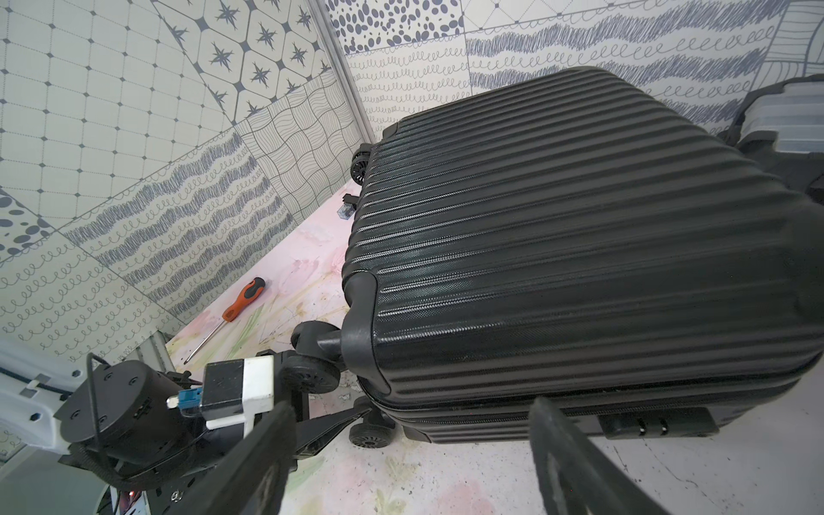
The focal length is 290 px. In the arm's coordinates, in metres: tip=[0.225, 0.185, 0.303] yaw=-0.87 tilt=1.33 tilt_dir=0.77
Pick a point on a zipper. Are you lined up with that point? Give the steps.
Zipper: at (481, 413)
Spot straight below the gripper: (444, 474)
Gap right in the picture ≈ 0.018 m
Gap up in the picture ≈ 0.057 m
Picture right, in the arm's axes = (cos(yaw), sin(yaw)) = (cos(-0.87), sin(-0.87)) = (0.645, -0.764)
Picture up, in the arm's axes = (-sin(yaw), cos(yaw)) = (0.764, 0.645)
Move = gap right * picture right + gap up * picture up = 0.018 * (0.645, -0.764) + 0.057 * (0.764, 0.645) = (0.055, 0.023) m
Goal = tip + move = (0.225, 0.185) + (0.055, 0.023) = (0.280, 0.208) m
Distance to move = sqrt(0.055^2 + 0.023^2) = 0.060 m
Lined up (within 0.02 m)? 0.060 >= 0.02, so no
